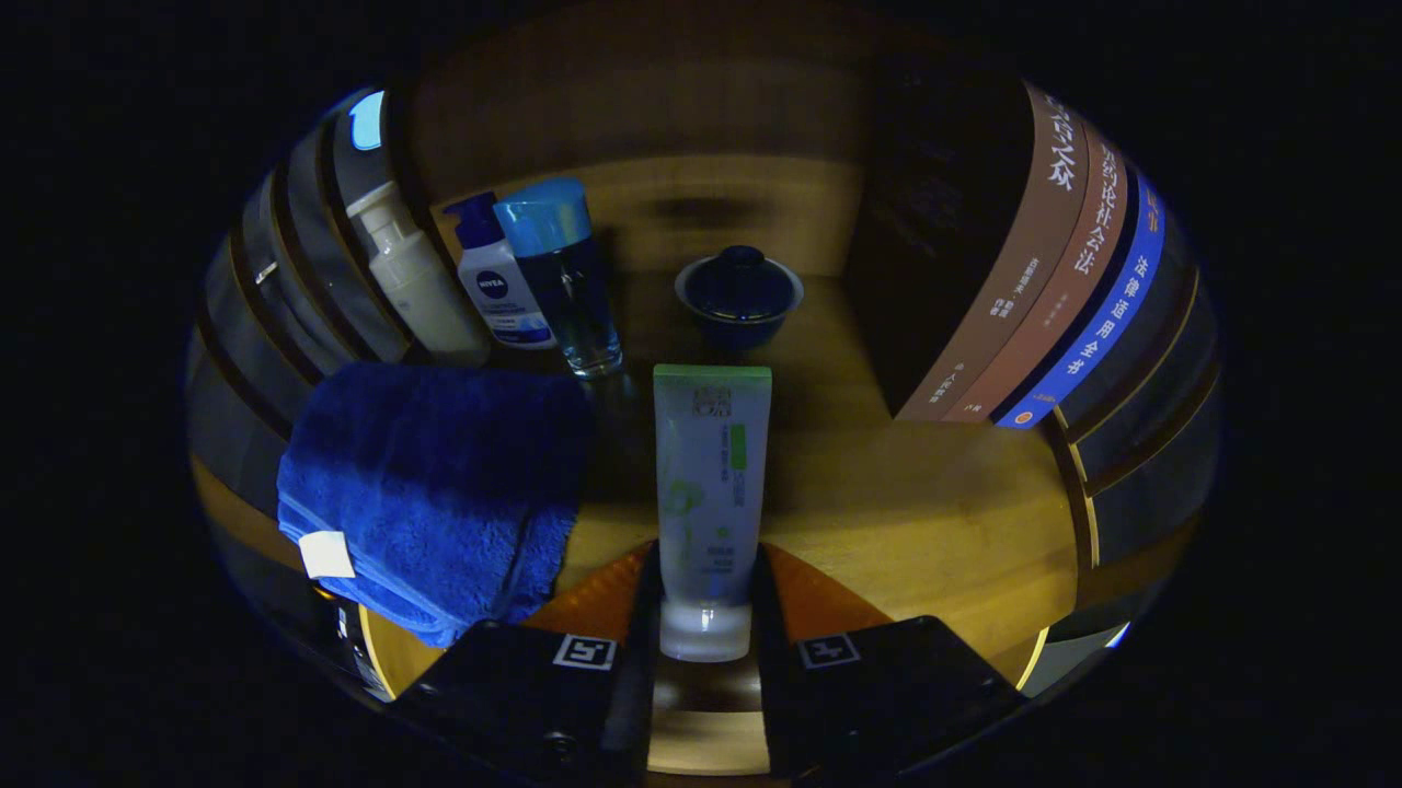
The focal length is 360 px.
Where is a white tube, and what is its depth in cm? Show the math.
Position in the image: (709, 493)
Edges: (658, 513), (761, 513)
Apparent size = 761 − 658 = 103 px
Physical size ≈ 3.3 cm
Depth = focal length × physical size ÷ apparent size = 360 × 3.3 ÷ 103 = 11.5 cm
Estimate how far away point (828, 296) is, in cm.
26.0
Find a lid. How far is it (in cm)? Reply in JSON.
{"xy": [738, 294], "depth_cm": 18.0}
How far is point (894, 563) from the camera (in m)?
0.14
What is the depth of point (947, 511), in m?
0.16
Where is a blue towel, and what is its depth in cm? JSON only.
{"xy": [437, 493], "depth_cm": 10.6}
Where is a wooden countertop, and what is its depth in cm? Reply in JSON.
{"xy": [932, 514], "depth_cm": 15.6}
